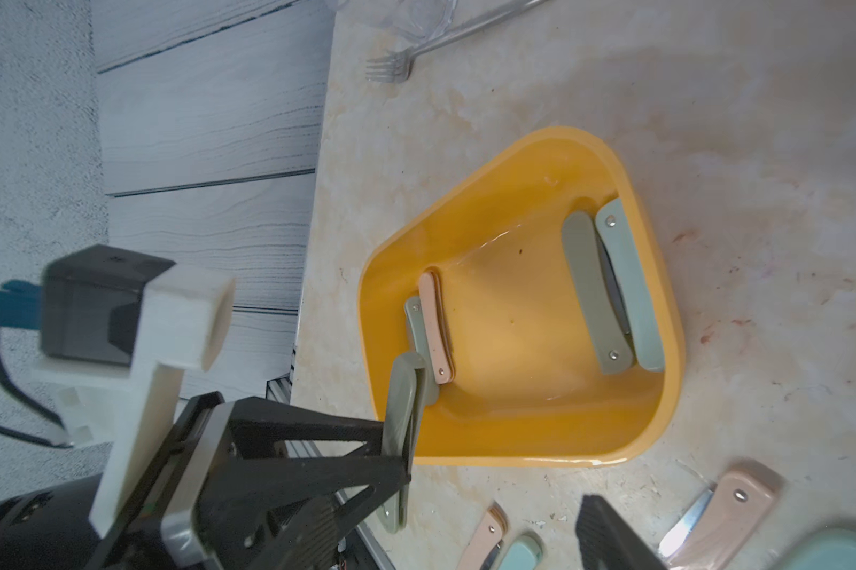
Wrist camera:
### Where do I need to move, side to side and up and down, to be pointing at the fork located at (477, 26)?
[a] right by 1.2 centimetres, down by 14.4 centimetres
[b] right by 1.2 centimetres, up by 14.4 centimetres
b

